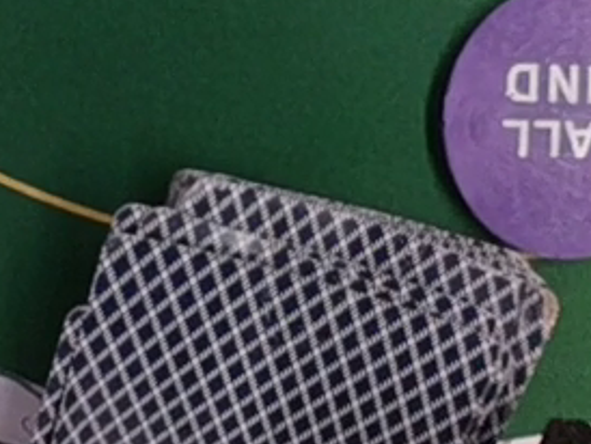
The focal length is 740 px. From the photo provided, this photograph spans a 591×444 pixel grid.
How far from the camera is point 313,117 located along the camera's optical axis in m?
0.12

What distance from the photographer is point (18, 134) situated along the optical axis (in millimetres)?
124

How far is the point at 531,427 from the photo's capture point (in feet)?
0.43

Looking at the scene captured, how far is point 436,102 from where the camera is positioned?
12.0cm

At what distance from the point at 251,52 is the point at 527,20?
0.151ft

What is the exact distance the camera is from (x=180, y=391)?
0.10 meters

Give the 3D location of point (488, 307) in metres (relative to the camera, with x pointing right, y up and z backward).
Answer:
(0.028, -0.013, -0.104)

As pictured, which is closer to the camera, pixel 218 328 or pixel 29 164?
pixel 218 328

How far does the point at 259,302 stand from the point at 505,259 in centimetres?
4.0

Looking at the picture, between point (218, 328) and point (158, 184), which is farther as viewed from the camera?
point (158, 184)

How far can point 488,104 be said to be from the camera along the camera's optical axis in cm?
11.5

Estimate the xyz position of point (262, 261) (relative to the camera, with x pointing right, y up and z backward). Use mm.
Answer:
(-5, -5, -101)

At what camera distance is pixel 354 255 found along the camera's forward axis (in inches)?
4.08

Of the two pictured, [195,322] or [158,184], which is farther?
[158,184]

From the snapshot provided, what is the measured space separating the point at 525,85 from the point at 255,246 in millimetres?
51

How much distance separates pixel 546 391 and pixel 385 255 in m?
0.05

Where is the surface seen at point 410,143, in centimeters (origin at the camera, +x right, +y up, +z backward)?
(1.9, 1.3, -12.1)

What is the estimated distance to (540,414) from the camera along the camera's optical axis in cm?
13.1

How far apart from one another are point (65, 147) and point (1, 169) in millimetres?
13

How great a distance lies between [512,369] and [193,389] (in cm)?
4.6

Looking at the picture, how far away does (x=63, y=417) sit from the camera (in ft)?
0.34
